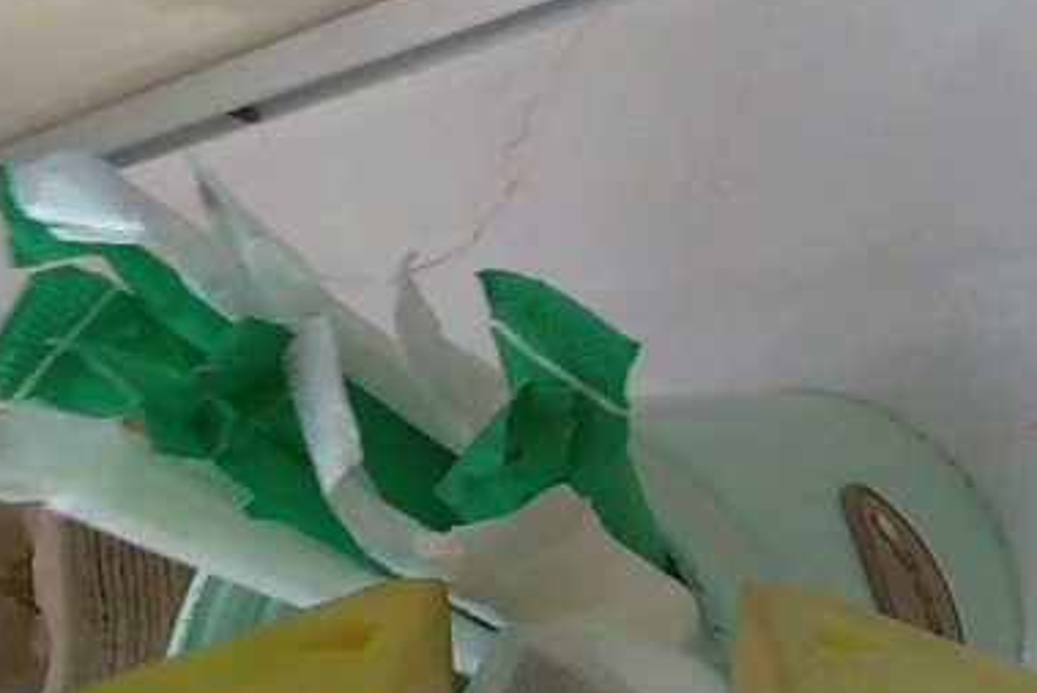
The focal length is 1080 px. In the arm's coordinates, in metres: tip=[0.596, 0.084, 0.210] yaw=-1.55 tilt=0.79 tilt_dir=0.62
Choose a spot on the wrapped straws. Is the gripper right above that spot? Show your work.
Wrapped straws: at (296, 398)
Spot straight below the gripper: (619, 622)
Offset right in the image ≈ -0.016 m
Offset up in the image ≈ 0.020 m
Image right, in the arm's axes = (cos(yaw), sin(yaw)) = (cos(-1.55), sin(-1.55)) = (0.021, -1.000)
Image up, in the arm's axes = (-sin(yaw), cos(yaw)) = (1.000, 0.021)
Move = offset right × image right + offset up × image up = -0.016 × (0.021, -1.000) + 0.020 × (1.000, 0.021) = (0.020, 0.016) m
Target = tip + move = (0.596, 0.084) + (0.020, 0.016) = (0.616, 0.100) m
Length of the move = √(0.020² + 0.016²) = 0.026 m
Lined up (within 0.02 m)? 0.026 ≥ 0.02, so no
